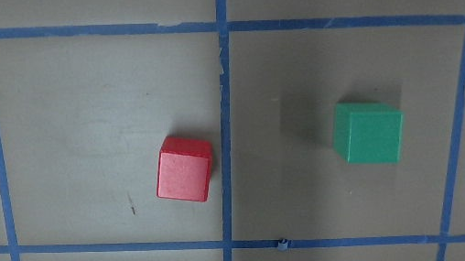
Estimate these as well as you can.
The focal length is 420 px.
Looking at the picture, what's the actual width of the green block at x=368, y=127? 62 mm
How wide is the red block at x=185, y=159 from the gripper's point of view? 49 mm
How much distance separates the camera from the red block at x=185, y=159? 398 mm
